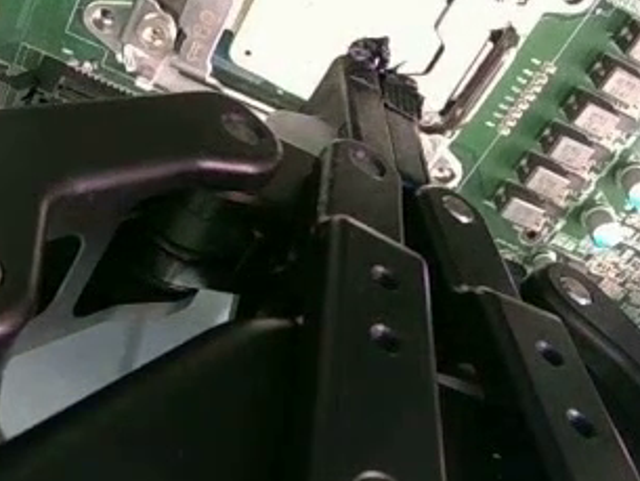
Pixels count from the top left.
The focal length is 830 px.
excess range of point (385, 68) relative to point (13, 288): 8.8 centimetres.
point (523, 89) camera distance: 20.2 centimetres.
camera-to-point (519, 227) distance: 22.8 centimetres.
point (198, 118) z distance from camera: 10.9 centimetres.
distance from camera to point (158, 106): 10.6 centimetres.
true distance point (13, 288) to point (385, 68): 10.3 centimetres.
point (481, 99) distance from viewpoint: 19.5 centimetres.
